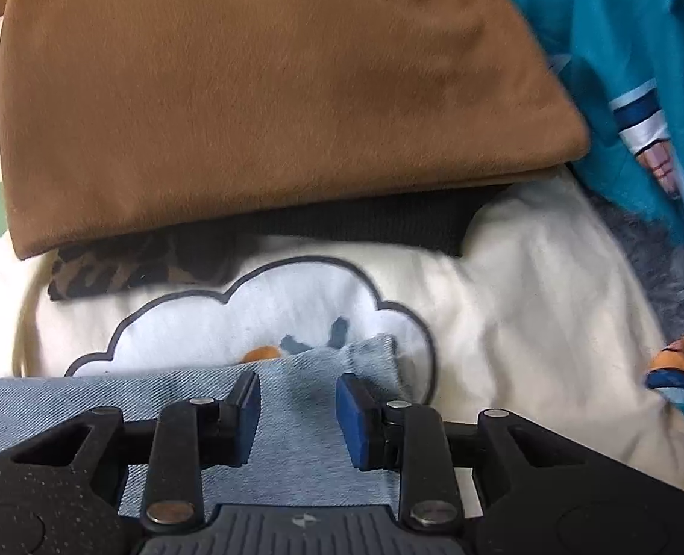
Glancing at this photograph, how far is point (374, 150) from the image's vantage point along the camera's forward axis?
0.18 m

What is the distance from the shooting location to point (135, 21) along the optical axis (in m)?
0.16

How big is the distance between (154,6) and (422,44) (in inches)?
4.89

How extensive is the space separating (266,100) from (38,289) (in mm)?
148

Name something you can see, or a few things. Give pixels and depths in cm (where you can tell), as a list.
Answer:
- folded brown garment (263, 61): 16.7 cm
- teal blanket (672, 109)

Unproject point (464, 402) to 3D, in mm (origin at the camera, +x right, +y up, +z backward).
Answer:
(54, -54, -184)

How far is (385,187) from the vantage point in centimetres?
18.4

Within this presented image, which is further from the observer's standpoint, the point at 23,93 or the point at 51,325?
the point at 51,325

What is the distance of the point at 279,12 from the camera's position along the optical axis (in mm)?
168

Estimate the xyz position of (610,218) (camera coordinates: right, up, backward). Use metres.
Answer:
(0.176, 0.038, -0.251)

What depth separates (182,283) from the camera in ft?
0.64

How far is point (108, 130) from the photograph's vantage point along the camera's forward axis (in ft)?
0.52

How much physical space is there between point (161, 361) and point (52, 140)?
11.0cm

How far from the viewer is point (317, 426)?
0.576 ft

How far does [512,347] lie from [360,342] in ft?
0.23

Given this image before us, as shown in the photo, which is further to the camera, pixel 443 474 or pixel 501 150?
pixel 501 150

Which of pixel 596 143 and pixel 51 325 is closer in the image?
pixel 51 325

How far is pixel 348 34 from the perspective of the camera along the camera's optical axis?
0.17m
